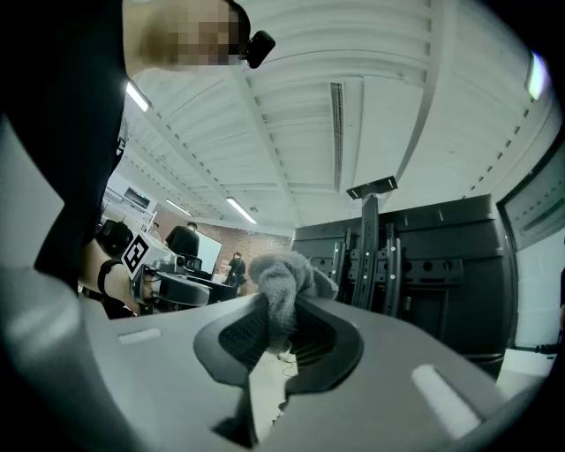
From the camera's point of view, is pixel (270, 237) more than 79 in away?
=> Yes.
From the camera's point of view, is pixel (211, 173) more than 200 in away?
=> No.
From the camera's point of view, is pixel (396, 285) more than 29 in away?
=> No.
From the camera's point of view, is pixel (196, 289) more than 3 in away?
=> Yes.
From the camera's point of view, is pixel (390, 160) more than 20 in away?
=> Yes.
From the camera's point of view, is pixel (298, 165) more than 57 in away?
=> Yes.
